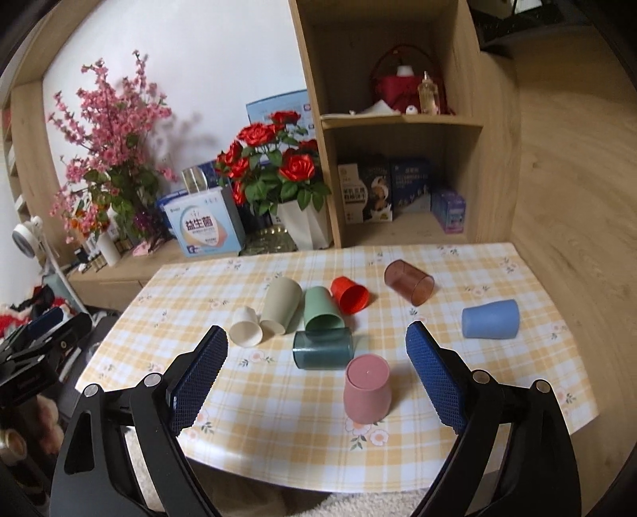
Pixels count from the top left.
Between the brown cup at (409, 281) and the dark teal cup at (323, 350), the nearer to the camera turns out to be the dark teal cup.
Depth comparison of the red cup at (350, 295) and the blue cup at (491, 319): the farther is the red cup.
In camera coordinates, the blue-and-white box at (203, 231) has a depth of 32.7 in.
The camera sees the white cup at (246, 327) at a depth of 17.6 in.
The straight-line distance between the pink cup at (366, 388) and the spot at pixel (343, 125) is 20.5 in.
The spot at pixel (309, 174) sits 20.8 in from the camera.
The range from the camera to the checked tablecloth at (279, 398) is 14.1 in.
In this image, the depth of the pink cup at (366, 388) is roughly 9.9 in.
